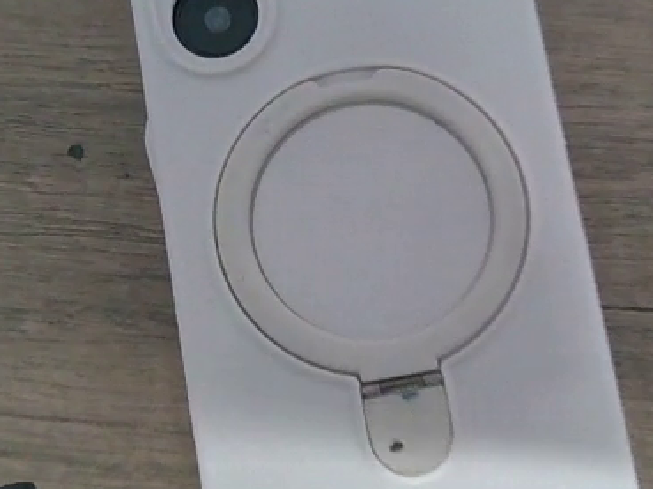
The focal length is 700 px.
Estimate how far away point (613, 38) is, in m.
0.138
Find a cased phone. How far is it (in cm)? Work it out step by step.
Position in the image: (376, 286)
Endpoints: (171, 278), (576, 203)
Apparent span = √((576 - 171)² + (278 - 203)²) = 412 px
Real span ≈ 7.3 cm
Distance from the camera = focal length · real span / apparent span = 700 · 7.3 / 412 = 12.4 cm
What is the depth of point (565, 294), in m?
0.122
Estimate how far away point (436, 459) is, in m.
0.119
